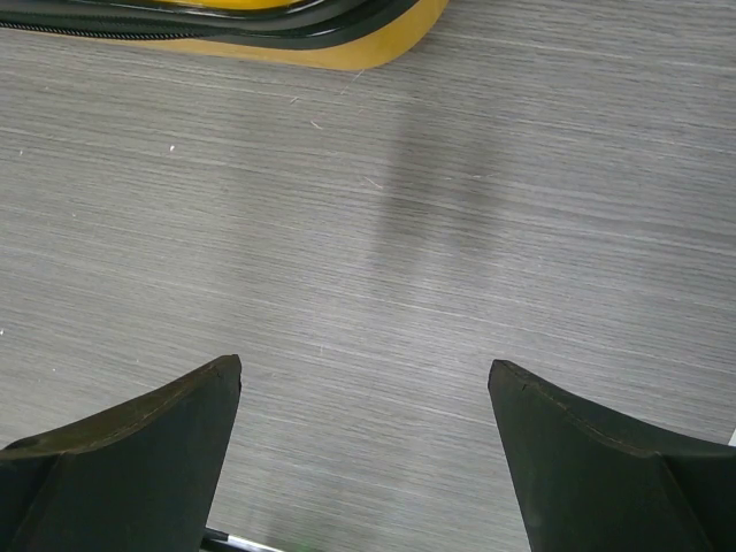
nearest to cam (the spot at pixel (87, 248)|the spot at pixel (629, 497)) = spot at pixel (629, 497)
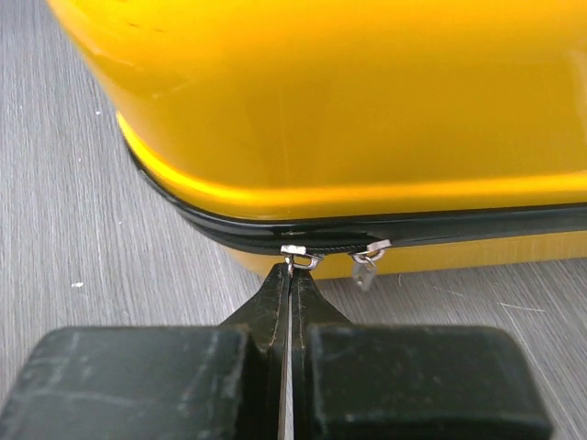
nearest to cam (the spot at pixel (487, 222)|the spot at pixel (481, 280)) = spot at pixel (487, 222)
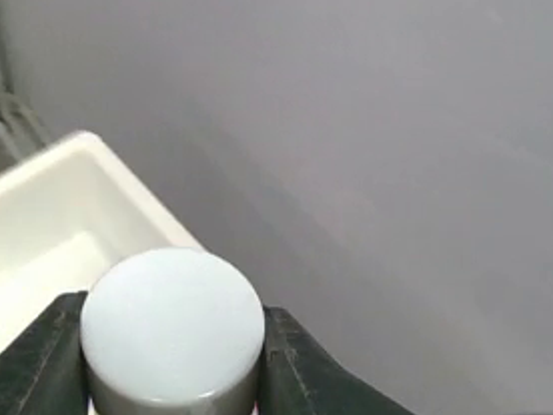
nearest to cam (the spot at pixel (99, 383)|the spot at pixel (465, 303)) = spot at pixel (99, 383)
